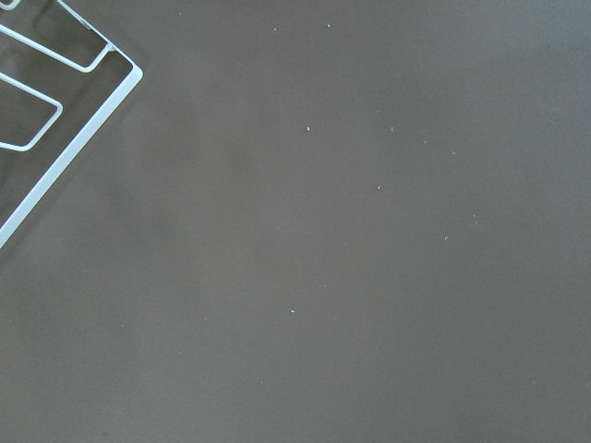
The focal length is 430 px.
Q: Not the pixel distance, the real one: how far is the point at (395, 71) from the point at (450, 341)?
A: 19.9 cm
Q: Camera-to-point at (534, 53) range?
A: 31.0 cm
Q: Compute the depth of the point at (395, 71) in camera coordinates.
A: 31.3 cm
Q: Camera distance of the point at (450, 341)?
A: 30.6 cm
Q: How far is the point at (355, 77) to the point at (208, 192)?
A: 13.7 cm
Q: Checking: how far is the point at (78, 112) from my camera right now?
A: 32.0 cm
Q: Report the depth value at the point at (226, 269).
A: 31.4 cm
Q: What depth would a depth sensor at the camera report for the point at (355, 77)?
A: 31.4 cm
